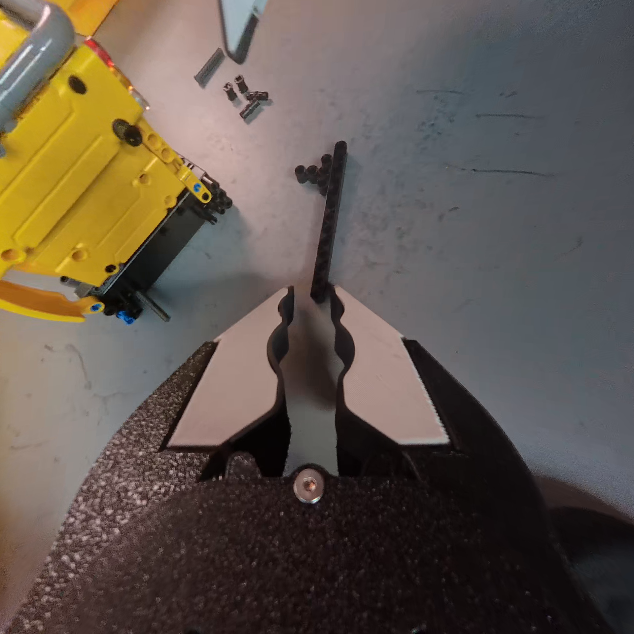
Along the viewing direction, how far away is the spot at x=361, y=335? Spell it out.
ninety-nine millimetres
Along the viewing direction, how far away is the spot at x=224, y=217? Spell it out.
one hundred eighty-one millimetres
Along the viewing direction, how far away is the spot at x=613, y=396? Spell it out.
one hundred twenty-three millimetres
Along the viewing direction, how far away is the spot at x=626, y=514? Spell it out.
one hundred fourteen millimetres
